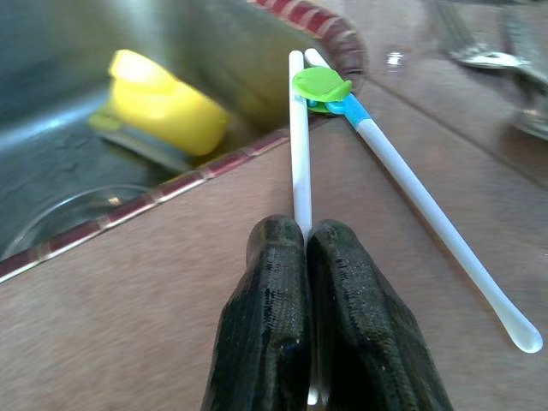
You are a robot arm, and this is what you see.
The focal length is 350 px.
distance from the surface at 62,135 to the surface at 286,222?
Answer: I'd say 14.9 in.
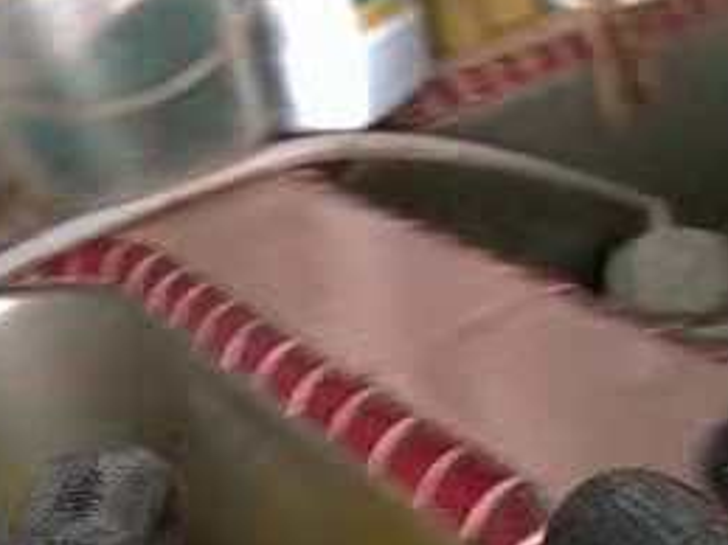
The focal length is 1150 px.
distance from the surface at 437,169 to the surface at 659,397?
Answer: I'd say 10.1 in.
